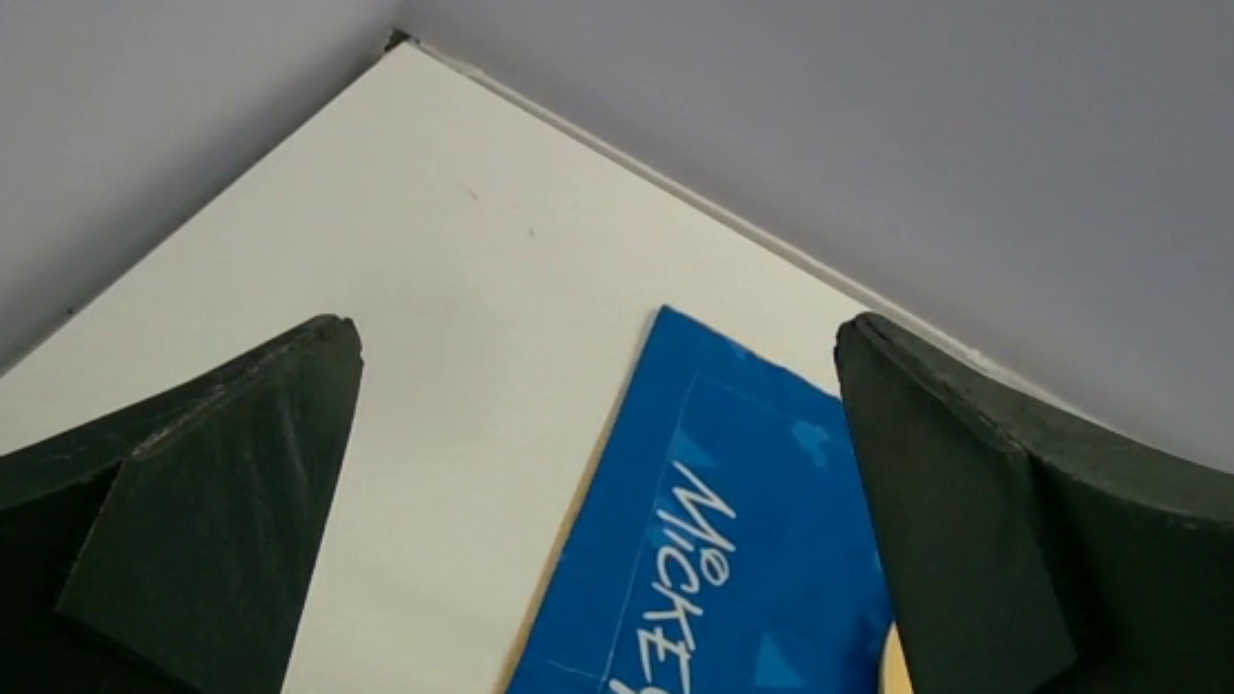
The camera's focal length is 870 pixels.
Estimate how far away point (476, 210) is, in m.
0.65
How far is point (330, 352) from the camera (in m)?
0.14
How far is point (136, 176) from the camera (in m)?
0.50
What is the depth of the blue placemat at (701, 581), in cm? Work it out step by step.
Real size ≈ 20.3 cm
Edge pixels: (571, 529), (879, 653)
Size in the image = √((879 − 571)² + (653 − 529)²) = 332 px
Depth = focal length × real size ÷ size in the image = 870 × 20.3 ÷ 332 = 53.2 cm
